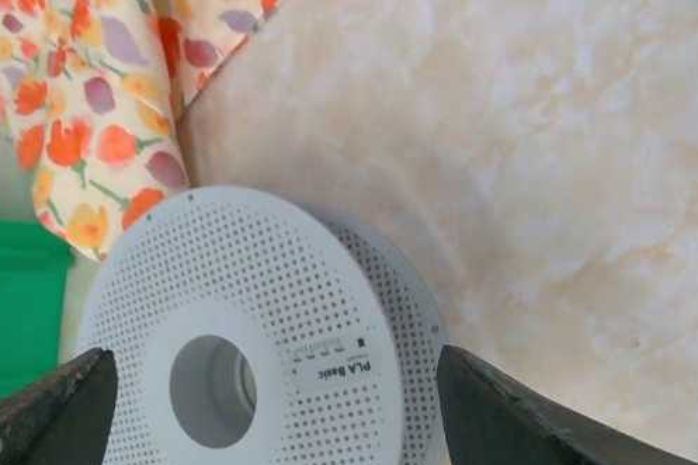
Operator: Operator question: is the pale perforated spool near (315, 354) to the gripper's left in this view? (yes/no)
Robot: No.
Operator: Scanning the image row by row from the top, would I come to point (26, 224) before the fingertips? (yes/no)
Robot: Yes.
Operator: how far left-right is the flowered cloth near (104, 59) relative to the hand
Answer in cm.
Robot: Left: 10.7 centimeters.
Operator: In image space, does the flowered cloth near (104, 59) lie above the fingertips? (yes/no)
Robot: Yes.
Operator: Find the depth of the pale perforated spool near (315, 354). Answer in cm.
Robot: 26.3 centimeters.
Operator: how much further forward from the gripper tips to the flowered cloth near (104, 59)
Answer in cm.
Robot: 24.8 centimeters.
